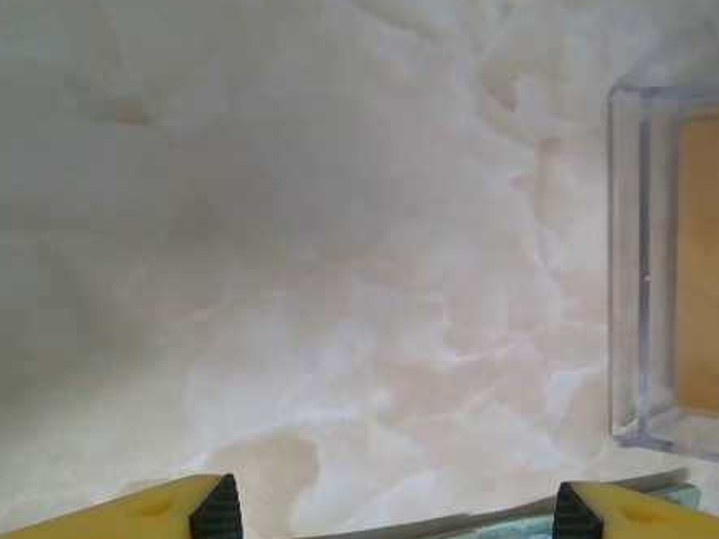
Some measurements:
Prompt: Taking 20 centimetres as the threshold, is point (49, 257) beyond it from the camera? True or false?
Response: False

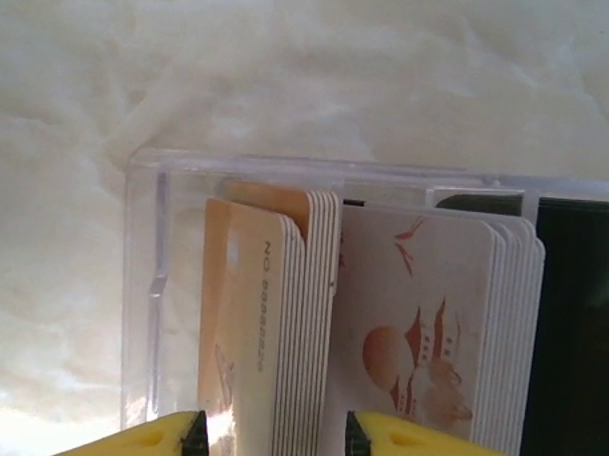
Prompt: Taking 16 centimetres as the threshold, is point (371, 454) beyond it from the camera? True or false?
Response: False

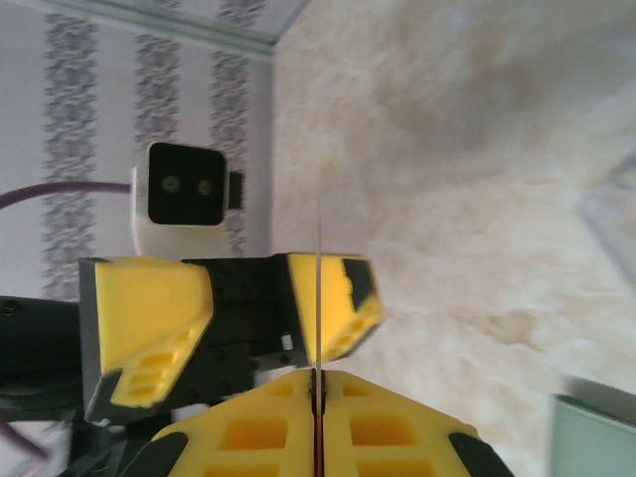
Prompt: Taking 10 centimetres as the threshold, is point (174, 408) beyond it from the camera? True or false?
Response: True

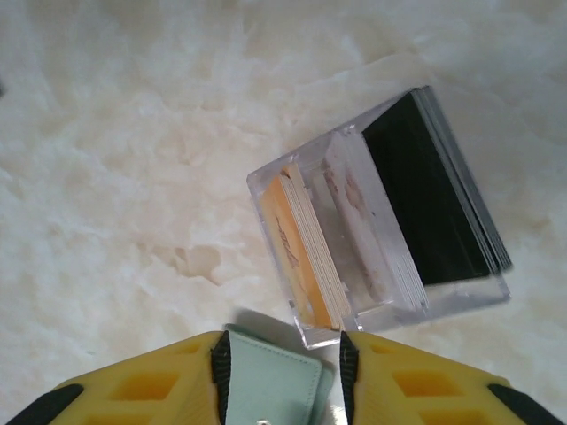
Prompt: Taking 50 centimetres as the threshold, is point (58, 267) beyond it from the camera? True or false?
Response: False

